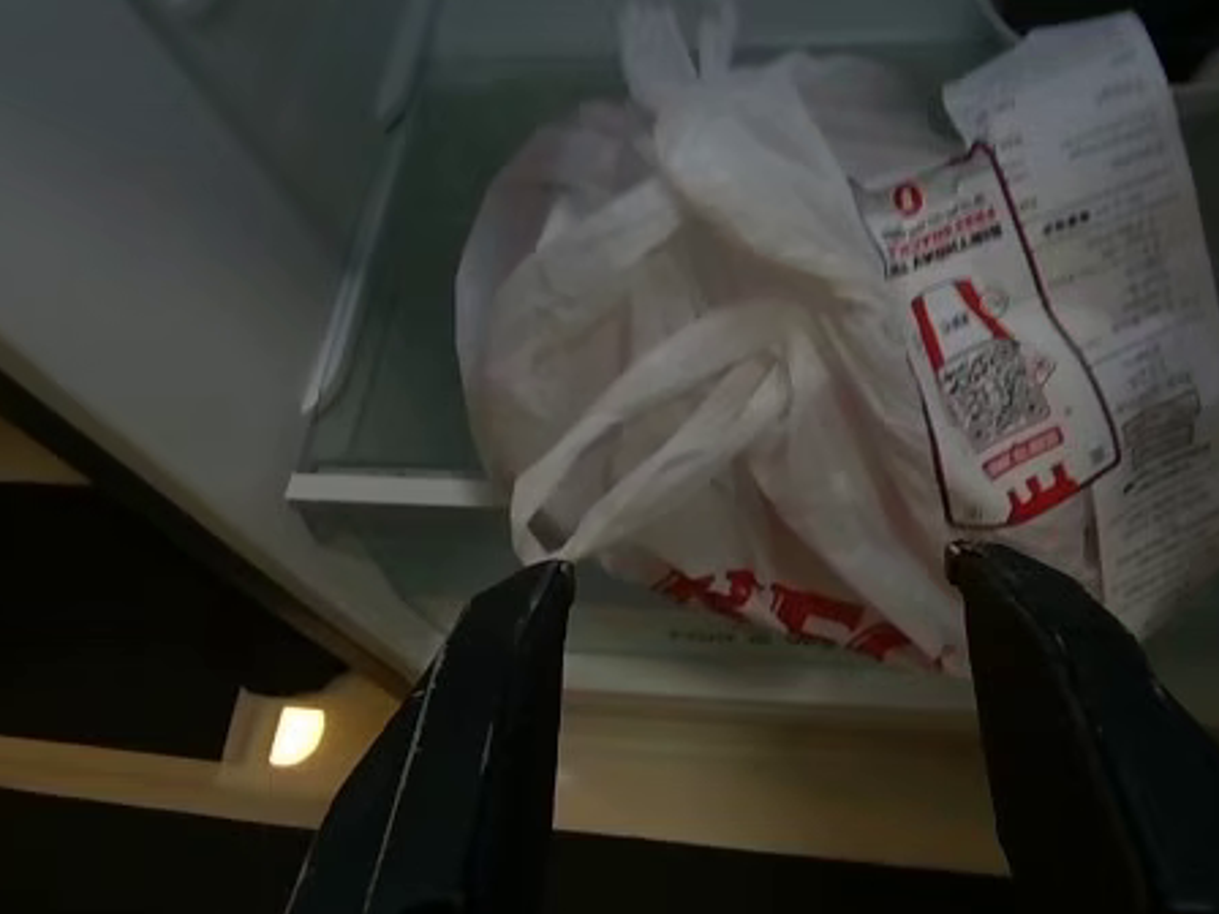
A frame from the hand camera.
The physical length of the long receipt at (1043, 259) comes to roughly 179mm.
